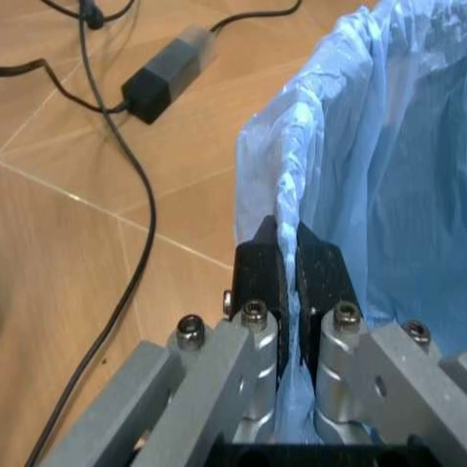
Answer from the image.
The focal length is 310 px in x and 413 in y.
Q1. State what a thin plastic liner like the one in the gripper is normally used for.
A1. It is normally used to line a bin and hold rubbish.

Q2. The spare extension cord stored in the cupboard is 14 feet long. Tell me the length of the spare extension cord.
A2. The spare extension cord is 14 feet long.

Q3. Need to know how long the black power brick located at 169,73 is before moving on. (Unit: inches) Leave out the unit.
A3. 7.3

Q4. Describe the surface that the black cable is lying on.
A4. The cable lies on a smooth, light brown surface with pale seam lines.

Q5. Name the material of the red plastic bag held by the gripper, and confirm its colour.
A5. It's thin plastic, but blue, not red.

